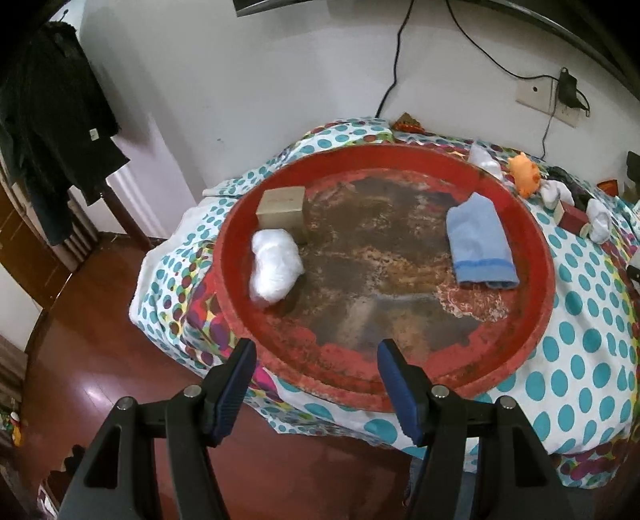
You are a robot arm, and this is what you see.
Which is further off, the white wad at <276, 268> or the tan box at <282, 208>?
tan box
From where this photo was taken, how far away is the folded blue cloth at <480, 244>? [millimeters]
180
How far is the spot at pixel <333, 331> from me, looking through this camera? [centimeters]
19
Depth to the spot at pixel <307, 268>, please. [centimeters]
23
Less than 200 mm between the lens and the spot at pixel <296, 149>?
no
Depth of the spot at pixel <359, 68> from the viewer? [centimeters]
35
